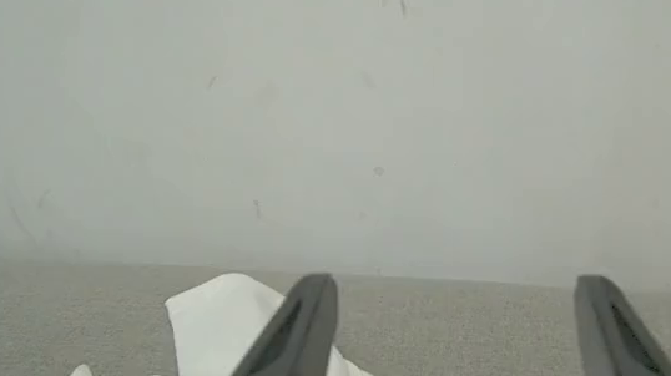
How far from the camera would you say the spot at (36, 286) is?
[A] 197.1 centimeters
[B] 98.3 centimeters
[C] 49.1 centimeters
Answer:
[C]
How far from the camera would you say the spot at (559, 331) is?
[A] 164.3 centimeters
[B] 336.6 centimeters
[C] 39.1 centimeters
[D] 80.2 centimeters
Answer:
[C]
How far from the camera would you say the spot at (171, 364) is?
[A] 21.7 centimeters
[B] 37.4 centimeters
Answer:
[B]
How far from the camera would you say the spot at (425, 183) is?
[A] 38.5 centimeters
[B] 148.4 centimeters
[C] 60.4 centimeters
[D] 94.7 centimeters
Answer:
[C]
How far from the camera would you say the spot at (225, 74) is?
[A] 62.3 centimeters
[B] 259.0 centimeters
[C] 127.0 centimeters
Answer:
[A]
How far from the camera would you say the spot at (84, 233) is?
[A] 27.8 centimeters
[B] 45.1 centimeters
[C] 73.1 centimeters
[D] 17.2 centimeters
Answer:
[C]
